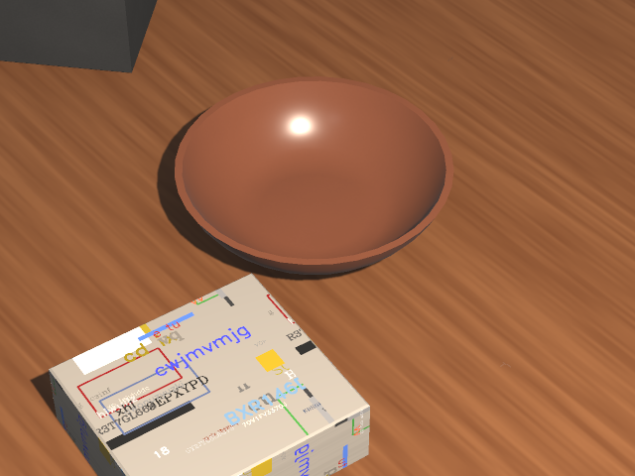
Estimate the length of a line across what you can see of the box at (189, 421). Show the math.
True span: about 9.0 cm
Opposite edges: (92, 467), (326, 357)
Span in pixels = sqrt((326 - 92)^2 + (467 - 357)^2) = 259 px
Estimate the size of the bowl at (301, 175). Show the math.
True span: about 10.9 cm
Opposite edges: (175, 175), (452, 175)
Span in pixels = 452 - 175 = 277 px
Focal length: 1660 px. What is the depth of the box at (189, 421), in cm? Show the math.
Depth = focal length * true span / span in pixels = 1660 * 9.0 / 259 = 57.7 cm
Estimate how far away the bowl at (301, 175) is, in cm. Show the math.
Depth = focal length * true span / span in pixels = 1660 * 10.9 / 277 = 65.3 cm
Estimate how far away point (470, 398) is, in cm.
60.5
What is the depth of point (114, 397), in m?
0.569
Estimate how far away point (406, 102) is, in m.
0.679
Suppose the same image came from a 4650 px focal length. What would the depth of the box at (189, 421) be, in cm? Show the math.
Depth = focal length * true span / span in pixels = 4650 * 9.0 / 259 = 161.6 cm
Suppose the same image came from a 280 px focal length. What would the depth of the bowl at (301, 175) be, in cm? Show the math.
Depth = focal length * true span / span in pixels = 280 * 10.9 / 277 = 11.0 cm
